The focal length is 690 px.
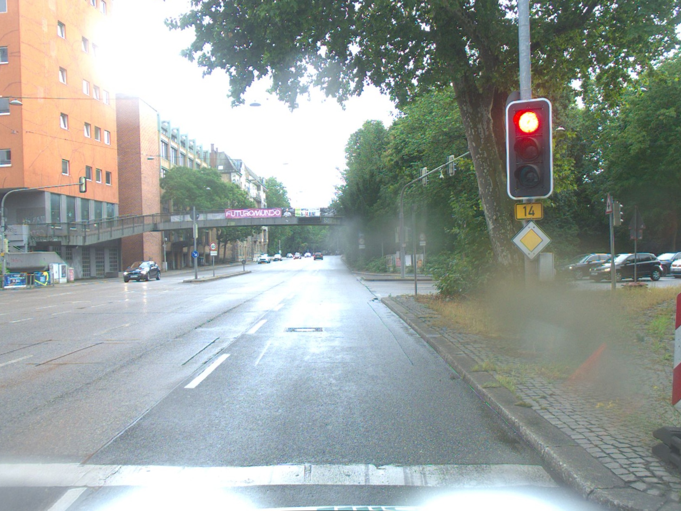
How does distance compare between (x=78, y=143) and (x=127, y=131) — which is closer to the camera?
(x=78, y=143)

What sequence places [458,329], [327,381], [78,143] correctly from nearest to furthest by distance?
[327,381]
[458,329]
[78,143]

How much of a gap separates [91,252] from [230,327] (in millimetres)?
55353

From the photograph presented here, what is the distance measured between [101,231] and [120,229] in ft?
13.5

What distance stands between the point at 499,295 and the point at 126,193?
63592 mm

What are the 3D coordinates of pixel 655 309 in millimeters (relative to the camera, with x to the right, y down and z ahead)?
(7846, 1277, 17200)

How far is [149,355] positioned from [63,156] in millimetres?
55567

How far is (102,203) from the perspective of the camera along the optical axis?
68.7 m

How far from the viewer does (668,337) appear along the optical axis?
11926 millimetres

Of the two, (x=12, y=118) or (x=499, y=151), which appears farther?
(x=12, y=118)

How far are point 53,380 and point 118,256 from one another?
66.0m

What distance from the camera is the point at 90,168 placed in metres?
66.2

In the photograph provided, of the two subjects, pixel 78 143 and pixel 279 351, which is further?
pixel 78 143

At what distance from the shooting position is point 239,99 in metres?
18.9

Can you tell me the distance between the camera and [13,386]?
8.39m

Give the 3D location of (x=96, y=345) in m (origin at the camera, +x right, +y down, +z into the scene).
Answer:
(-4.33, 1.52, 12.17)

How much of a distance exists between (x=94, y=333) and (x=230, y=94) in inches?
286

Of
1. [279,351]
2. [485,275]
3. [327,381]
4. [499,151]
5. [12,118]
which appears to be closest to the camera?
[327,381]

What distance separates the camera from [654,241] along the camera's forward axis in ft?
218

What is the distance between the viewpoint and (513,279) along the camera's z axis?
866 inches

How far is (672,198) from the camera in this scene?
56.1 meters

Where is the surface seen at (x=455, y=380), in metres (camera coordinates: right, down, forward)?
(1.42, 1.46, 8.47)

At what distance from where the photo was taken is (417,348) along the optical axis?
1144cm
